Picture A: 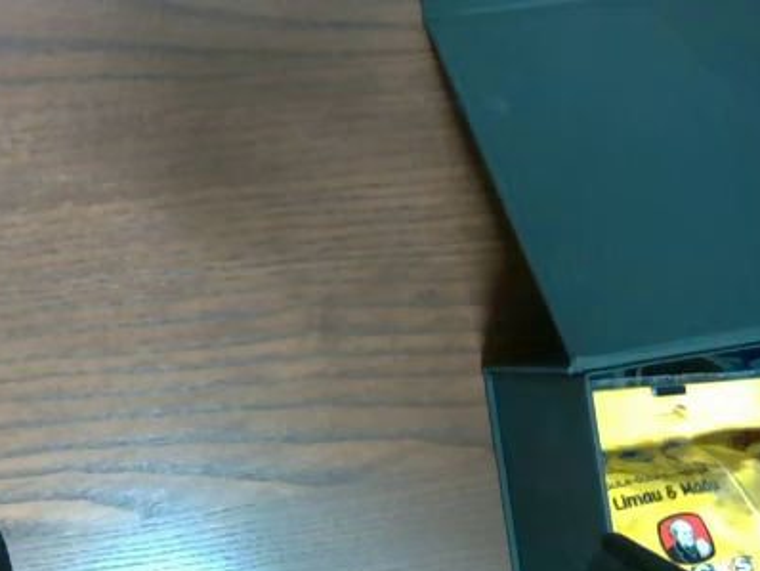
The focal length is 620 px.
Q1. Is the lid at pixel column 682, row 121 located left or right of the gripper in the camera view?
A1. Right.

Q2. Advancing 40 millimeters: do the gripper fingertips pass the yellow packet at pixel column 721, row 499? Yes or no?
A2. No.

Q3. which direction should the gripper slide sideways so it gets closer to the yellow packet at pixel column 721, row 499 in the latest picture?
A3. Right.

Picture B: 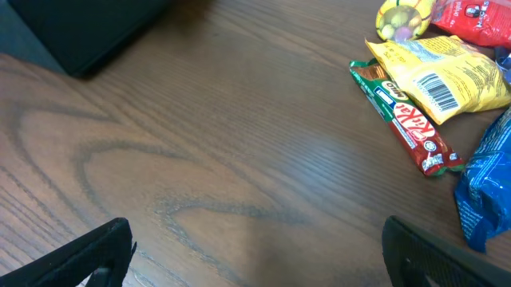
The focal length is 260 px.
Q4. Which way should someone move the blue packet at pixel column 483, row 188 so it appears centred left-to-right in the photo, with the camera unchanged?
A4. Left.

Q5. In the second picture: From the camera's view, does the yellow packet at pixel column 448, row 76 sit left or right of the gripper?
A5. Right.

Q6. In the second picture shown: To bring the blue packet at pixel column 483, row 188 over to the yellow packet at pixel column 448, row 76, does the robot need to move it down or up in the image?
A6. Up.

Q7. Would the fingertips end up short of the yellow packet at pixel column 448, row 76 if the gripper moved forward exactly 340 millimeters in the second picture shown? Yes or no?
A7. No.

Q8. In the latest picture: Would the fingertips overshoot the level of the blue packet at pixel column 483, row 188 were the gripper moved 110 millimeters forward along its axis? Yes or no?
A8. Yes.

